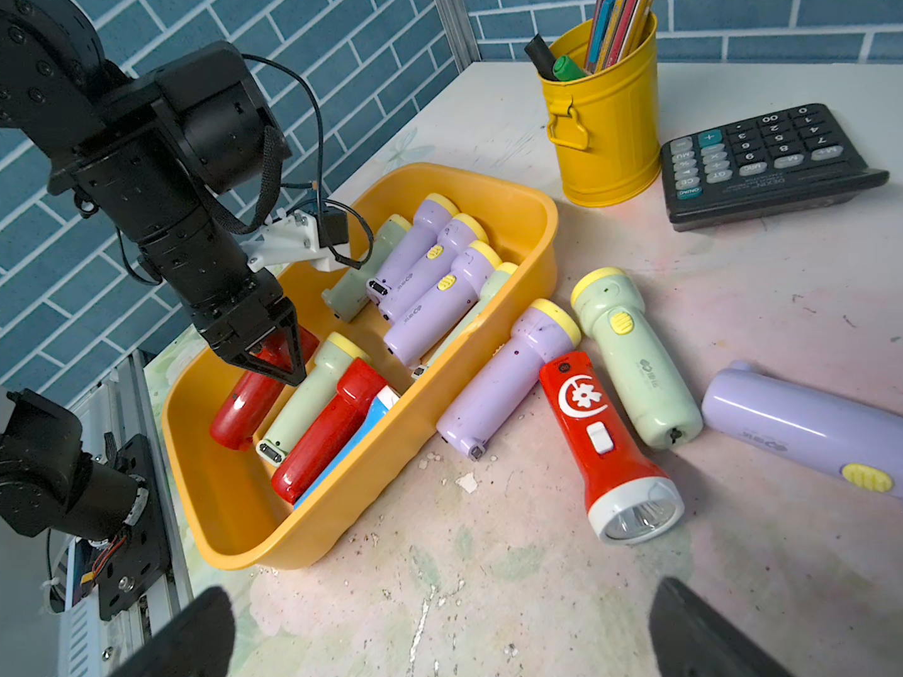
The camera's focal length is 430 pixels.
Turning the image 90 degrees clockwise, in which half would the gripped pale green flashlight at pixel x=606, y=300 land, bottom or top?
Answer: Bottom
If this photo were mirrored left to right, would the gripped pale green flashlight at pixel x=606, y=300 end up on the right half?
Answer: No
